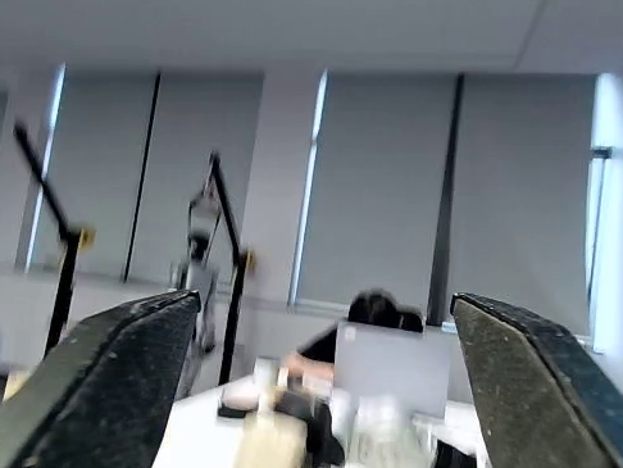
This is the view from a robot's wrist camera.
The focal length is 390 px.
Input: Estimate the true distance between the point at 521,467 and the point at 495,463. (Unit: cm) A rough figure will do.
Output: 1
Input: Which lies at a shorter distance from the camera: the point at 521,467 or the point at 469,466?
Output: point at 521,467
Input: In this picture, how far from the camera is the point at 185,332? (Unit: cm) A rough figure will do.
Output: 9
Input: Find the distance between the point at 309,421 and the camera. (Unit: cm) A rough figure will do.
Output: 26
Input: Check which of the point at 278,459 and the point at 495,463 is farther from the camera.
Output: point at 278,459
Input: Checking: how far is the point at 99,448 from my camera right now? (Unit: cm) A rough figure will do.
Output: 6
